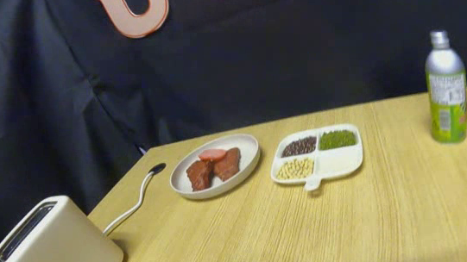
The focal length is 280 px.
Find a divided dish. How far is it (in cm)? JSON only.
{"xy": [318, 153], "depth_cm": 49.0}
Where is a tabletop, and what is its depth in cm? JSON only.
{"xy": [459, 220], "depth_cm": 27.1}
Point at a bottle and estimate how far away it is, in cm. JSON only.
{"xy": [446, 90], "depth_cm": 32.8}
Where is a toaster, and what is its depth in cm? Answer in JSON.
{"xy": [52, 260], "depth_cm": 29.2}
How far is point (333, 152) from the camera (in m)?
0.477
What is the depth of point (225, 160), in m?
0.586
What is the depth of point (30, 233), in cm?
28.2
